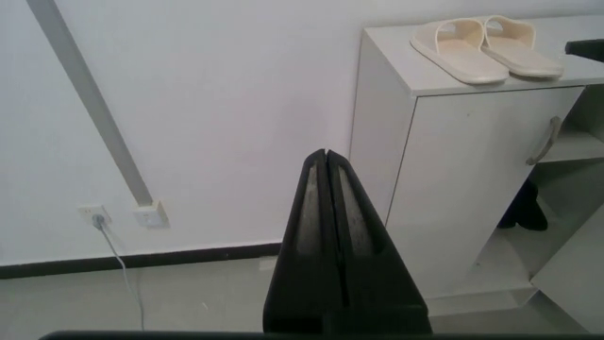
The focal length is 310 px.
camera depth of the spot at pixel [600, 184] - 571 millimeters.
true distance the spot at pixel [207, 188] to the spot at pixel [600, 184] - 806 millimeters.
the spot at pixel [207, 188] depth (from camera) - 731 millimeters.
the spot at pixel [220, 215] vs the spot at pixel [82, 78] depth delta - 266 millimeters.
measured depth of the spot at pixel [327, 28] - 541 millimeters.
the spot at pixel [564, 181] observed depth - 640 millimeters.
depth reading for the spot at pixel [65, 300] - 823 millimeters.
